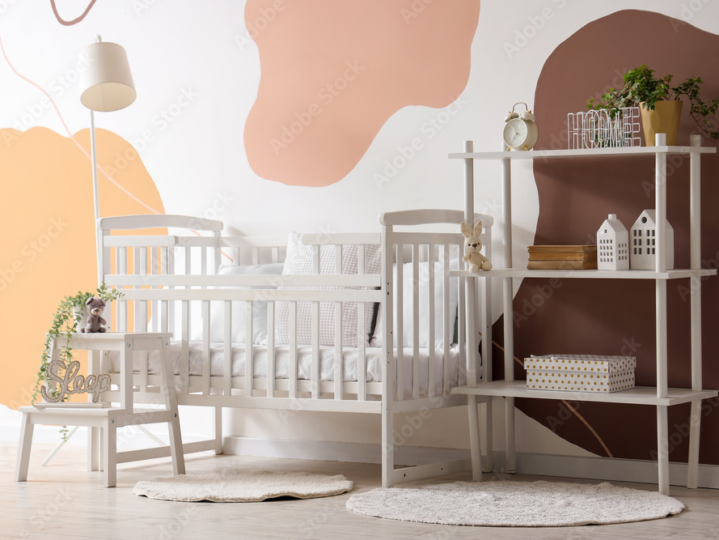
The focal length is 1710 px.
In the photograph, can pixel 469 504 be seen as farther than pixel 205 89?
No

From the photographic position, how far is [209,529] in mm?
4184

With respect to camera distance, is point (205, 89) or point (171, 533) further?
point (205, 89)

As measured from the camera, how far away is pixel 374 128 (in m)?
6.12

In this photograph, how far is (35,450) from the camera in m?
6.71

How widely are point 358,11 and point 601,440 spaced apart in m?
1.81

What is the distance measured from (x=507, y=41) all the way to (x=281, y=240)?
114 cm

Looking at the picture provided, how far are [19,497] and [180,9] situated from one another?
247 centimetres

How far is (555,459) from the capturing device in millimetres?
5563

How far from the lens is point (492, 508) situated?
4526 mm

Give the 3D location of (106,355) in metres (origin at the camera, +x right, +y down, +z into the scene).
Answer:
(-0.86, 0.29, 5.77)

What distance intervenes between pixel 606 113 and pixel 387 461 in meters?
1.30

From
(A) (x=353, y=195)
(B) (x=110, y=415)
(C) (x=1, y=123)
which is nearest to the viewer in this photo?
(B) (x=110, y=415)

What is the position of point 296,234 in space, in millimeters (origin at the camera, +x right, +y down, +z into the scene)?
(-224, -127, 6064)

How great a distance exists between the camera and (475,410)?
5388 millimetres

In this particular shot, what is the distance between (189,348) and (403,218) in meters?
1.04

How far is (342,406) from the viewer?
513cm

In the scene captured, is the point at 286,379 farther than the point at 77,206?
No

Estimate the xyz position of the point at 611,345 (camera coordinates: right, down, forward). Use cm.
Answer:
(81, 24, 546)

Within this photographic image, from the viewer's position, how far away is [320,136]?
20.7 ft

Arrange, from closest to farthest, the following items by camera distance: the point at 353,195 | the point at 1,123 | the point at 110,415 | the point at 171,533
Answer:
the point at 171,533
the point at 110,415
the point at 353,195
the point at 1,123

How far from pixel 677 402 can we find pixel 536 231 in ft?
3.31

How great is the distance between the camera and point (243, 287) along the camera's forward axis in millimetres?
5912
